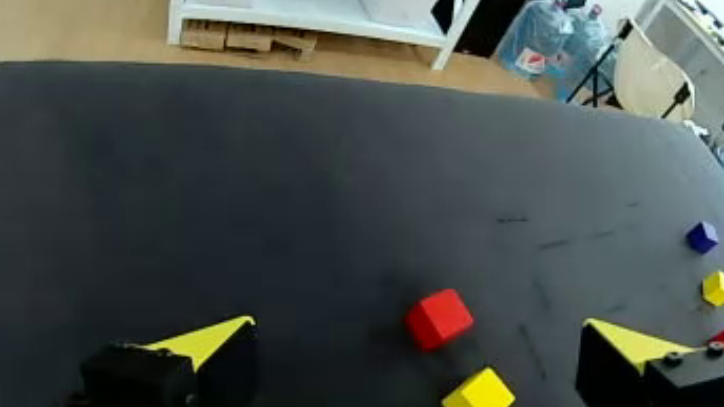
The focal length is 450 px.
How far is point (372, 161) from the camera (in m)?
0.390
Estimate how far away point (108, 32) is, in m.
1.278
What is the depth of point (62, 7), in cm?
124.3
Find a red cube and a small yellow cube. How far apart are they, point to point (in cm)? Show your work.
Red cube: pixel (442, 317), depth ≈ 28.2 cm
Small yellow cube: pixel (718, 289), depth ≈ 44.2 cm
Difference across the image ≈ 36.1 cm
Depth difference = 44.2 - 28.2 = 16.0 cm
Straight-line distance = sqrt(difference across the image^2 + depth difference^2) = sqrt(36.1^2 + 16.0^2) = 39.5 cm
